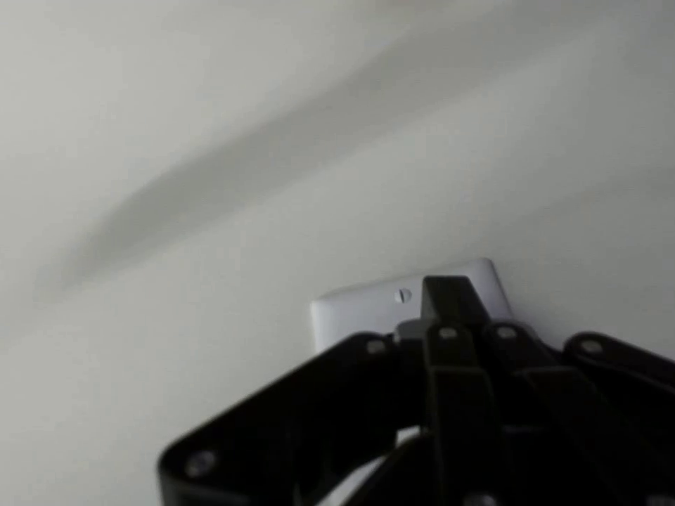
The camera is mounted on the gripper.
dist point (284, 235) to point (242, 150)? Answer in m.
about 0.066m
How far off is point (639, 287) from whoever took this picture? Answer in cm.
about 19.3cm
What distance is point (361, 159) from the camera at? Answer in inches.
about 10.0in
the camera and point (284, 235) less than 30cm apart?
yes
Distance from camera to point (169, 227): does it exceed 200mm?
yes
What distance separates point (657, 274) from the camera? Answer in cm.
about 19.4cm
